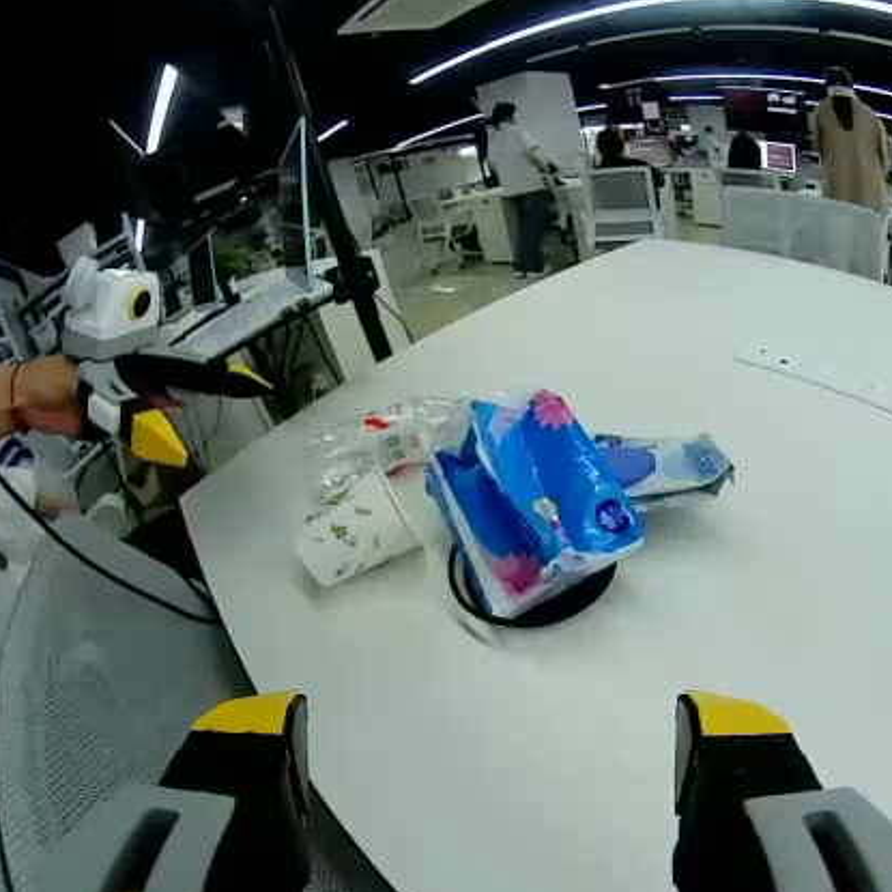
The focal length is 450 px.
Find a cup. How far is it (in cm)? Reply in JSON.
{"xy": [360, 529], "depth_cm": 30.3}
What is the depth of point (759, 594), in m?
0.244
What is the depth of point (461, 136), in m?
4.189
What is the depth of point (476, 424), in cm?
30.0
